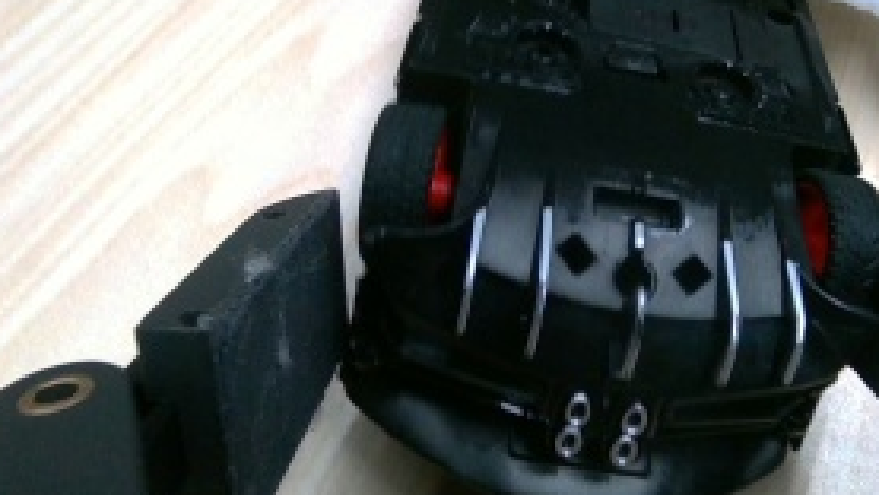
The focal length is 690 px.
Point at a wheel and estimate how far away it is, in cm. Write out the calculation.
Pixel: (845, 217)
Opposite edges: (842, 176), (842, 296)
Span in the image = 296 - 176 = 120 px
True span ≈ 1.4 cm
Depth = focal length · true span / span in the image = 690 · 1.4 / 120 = 8.0 cm
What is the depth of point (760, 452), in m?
0.08
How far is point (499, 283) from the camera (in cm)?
7.0
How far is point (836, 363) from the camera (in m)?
0.08
